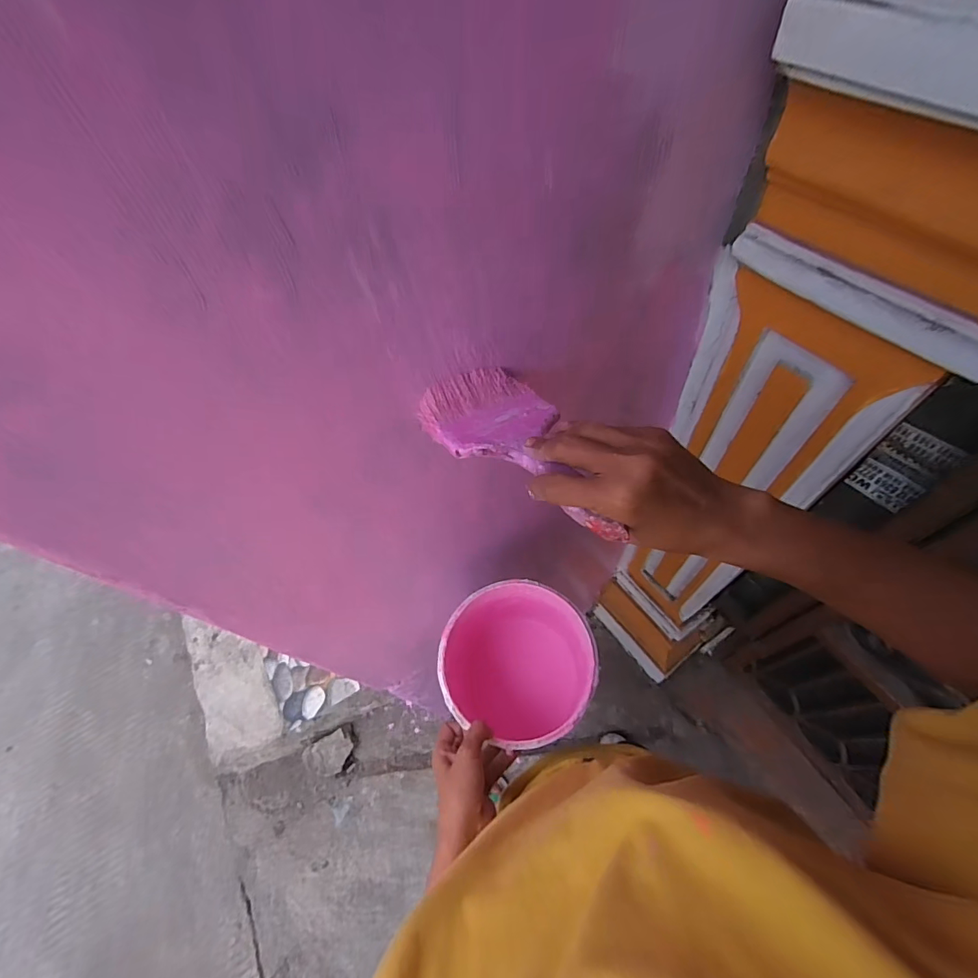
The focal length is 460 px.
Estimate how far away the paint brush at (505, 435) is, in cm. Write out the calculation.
Edge pixels: (417, 412), (626, 529)
Actual size parallel to the image plane ≈ 17.0 cm
Size in pixels = sqrt((626 - 417)^2 + (529 - 412)^2) = 240 px
Depth = focal length * actual size / size in pixels = 460 * 17.0 / 240 = 32.6 cm
